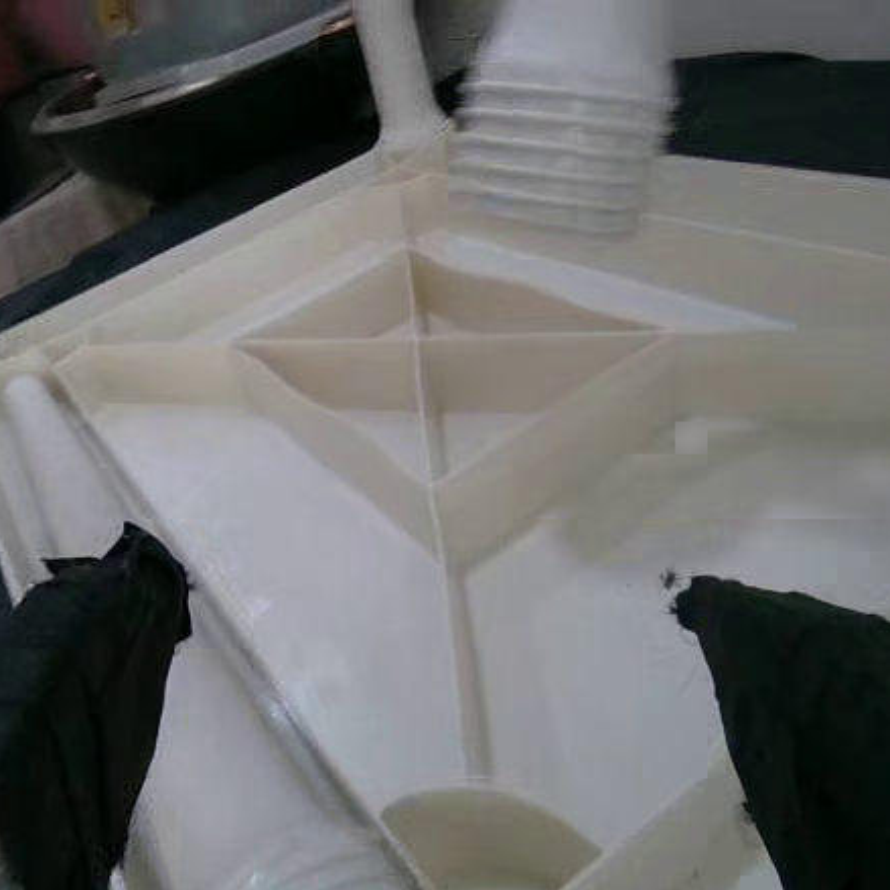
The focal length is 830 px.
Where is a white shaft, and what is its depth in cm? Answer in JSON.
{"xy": [412, 120], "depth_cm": 53.1}
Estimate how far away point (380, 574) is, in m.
0.25
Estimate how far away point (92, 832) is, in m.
0.07
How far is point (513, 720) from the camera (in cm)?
20.5
